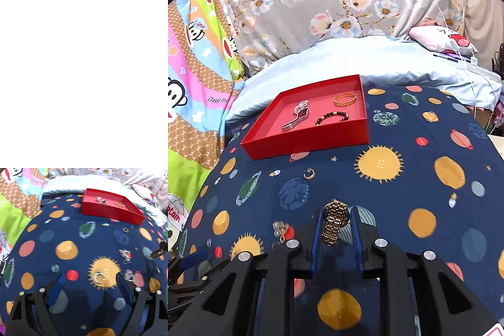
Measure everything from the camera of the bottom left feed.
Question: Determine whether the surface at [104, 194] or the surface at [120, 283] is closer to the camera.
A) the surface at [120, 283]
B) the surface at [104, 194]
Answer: A

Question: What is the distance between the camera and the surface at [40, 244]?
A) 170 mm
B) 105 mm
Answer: A

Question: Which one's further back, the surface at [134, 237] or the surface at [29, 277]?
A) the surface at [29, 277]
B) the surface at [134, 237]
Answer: B

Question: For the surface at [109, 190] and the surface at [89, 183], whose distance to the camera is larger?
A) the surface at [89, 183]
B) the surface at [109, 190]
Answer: A

